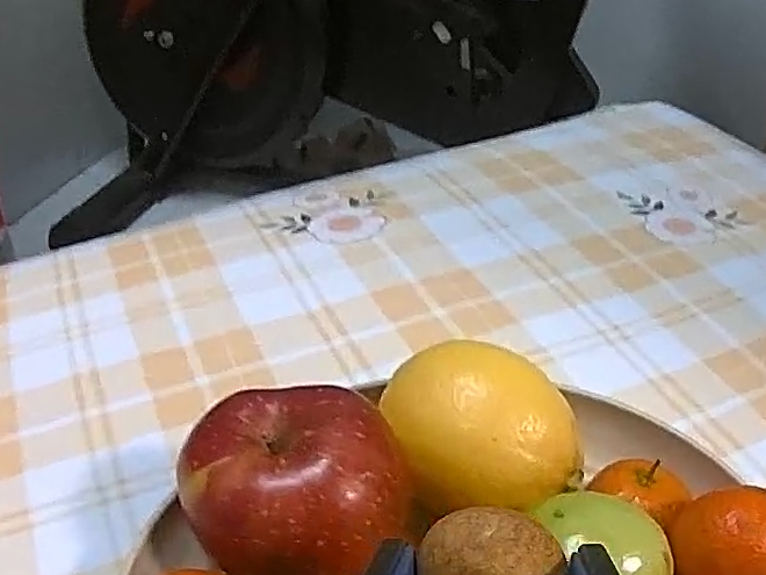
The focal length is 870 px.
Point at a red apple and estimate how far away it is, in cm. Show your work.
Position in the image: (288, 480)
Endpoints: (178, 490), (411, 490)
Apparent size = 411 - 178 = 233 px
Real size ≈ 6.3 cm
Depth = focal length · real size / apparent size = 870 · 6.3 / 233 = 23.5 cm
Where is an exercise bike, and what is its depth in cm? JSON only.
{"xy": [217, 34], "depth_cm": 119.9}
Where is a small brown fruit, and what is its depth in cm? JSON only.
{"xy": [489, 568], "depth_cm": 13.8}
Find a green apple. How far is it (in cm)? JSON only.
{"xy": [605, 522], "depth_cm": 22.0}
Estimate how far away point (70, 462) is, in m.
0.291
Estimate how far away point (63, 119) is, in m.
1.374
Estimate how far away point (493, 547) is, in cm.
14.1
